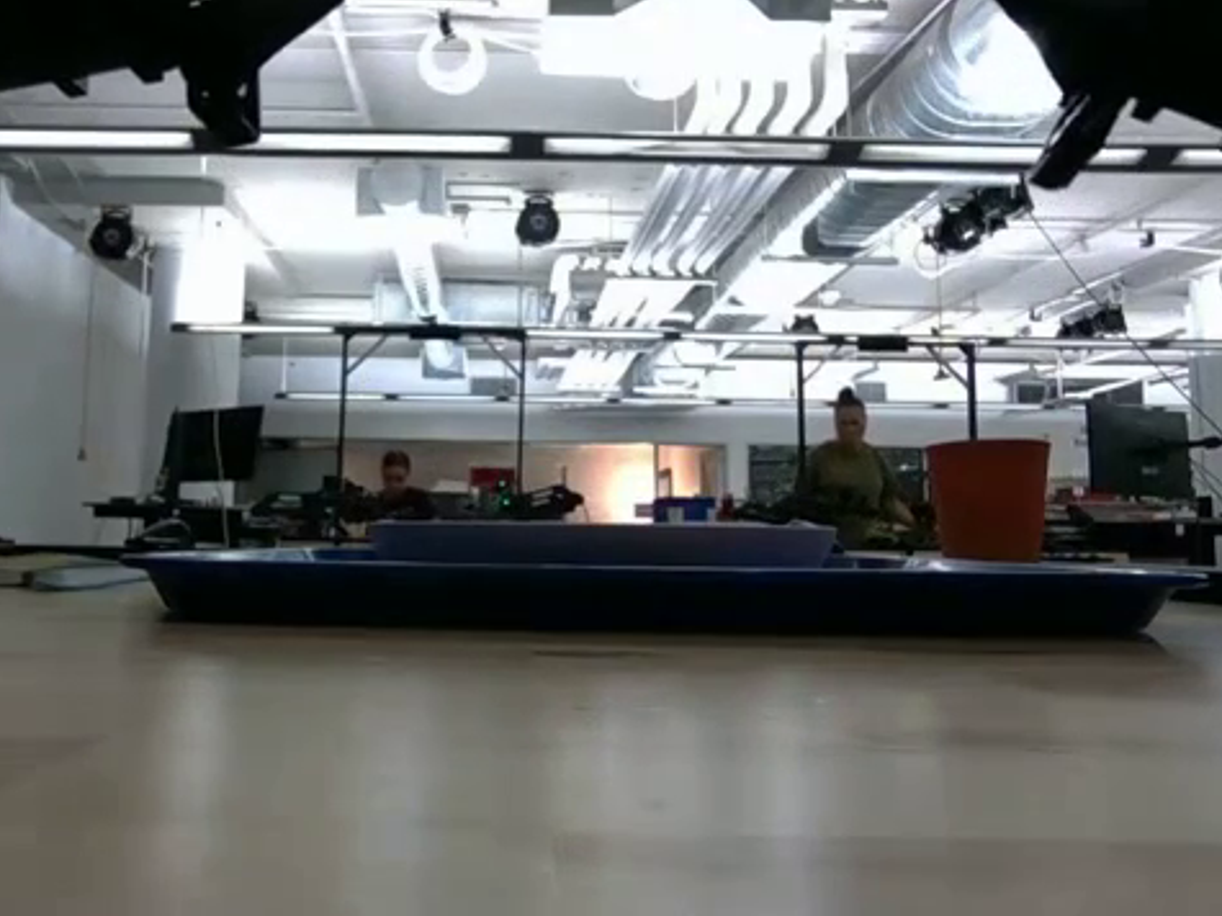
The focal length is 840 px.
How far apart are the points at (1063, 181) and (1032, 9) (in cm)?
10.0
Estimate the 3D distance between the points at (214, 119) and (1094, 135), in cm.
47.6
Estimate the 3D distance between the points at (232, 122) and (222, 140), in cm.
2.0
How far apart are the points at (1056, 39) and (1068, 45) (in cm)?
0.7
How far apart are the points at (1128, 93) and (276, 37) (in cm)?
43.6
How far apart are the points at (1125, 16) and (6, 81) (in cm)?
52.7
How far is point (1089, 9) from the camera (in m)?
0.39
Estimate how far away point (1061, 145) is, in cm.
45.0
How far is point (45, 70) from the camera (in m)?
0.41
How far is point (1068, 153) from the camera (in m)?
0.45
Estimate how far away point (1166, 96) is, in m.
0.40
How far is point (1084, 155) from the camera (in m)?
0.45
